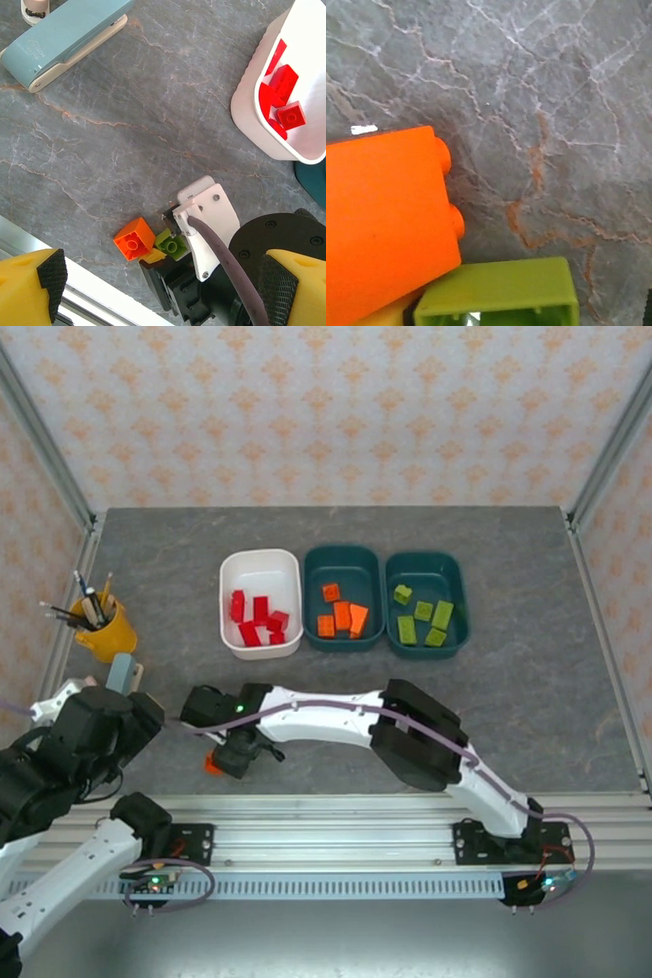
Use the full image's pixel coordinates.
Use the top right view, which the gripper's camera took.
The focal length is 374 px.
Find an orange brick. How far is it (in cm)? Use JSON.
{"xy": [357, 222], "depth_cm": 6.6}
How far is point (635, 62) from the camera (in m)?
0.087
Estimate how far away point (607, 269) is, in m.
0.096
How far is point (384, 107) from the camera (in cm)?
8.7
